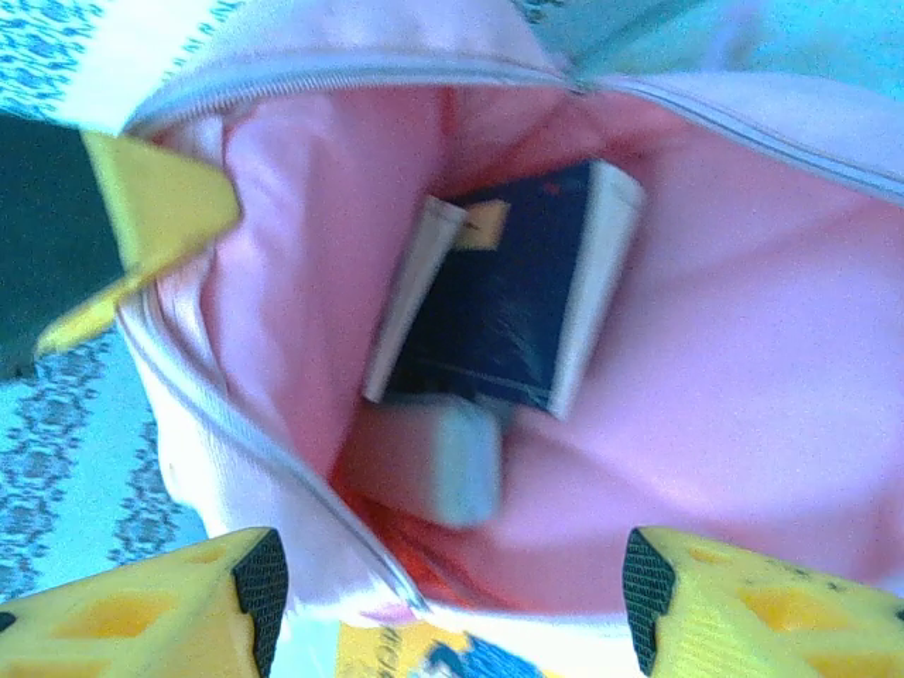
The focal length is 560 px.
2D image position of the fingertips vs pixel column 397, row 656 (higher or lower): Higher
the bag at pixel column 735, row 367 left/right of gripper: Right
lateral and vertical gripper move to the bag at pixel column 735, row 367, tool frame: Right 12 cm / down 4 cm
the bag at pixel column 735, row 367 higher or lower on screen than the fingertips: Higher
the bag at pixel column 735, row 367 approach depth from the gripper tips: 14 cm
